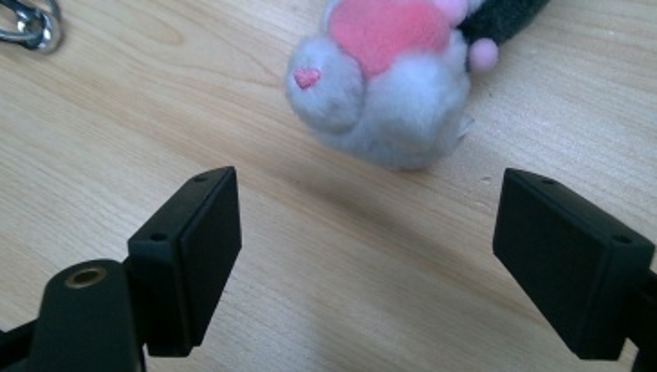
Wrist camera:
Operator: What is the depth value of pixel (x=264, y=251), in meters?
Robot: Approximately 0.145 meters.
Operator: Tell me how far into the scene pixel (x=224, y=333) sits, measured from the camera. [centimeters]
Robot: Its depth is about 14.2 centimeters.
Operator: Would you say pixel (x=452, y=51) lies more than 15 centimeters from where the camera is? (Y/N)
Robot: N
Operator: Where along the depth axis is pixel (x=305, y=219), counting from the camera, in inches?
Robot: Pixel (x=305, y=219) sits about 5.7 inches away.
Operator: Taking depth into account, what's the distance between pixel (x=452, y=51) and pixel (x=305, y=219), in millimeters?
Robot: Looks like 76 millimeters.
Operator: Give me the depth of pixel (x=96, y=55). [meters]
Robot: Estimated at 0.169 meters.
